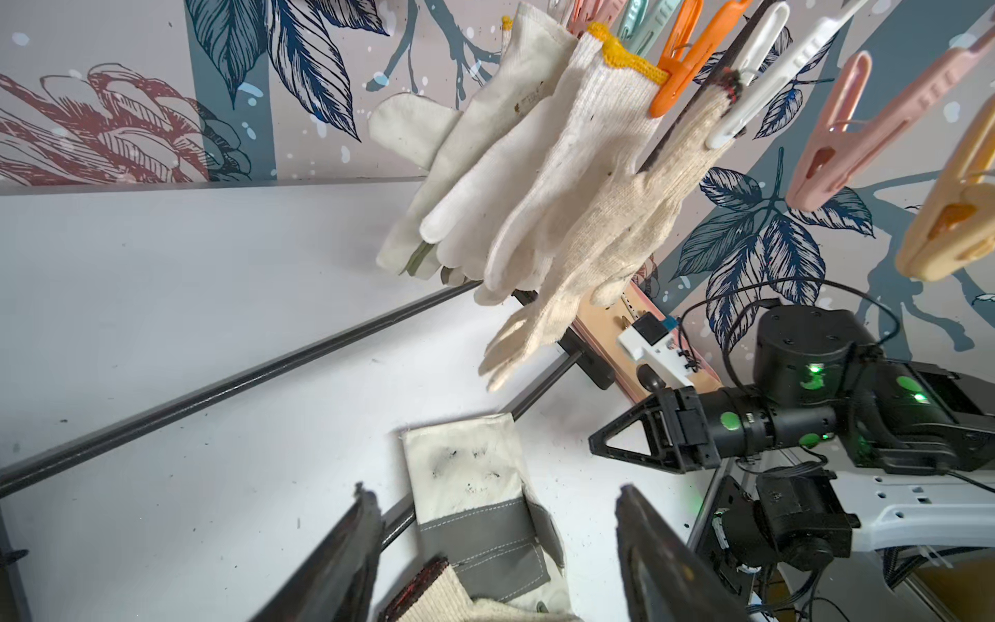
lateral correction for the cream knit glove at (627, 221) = right
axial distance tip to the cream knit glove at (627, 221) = 140 millimetres
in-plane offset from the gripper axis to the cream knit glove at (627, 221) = 77 millimetres to the right, 36 millimetres up
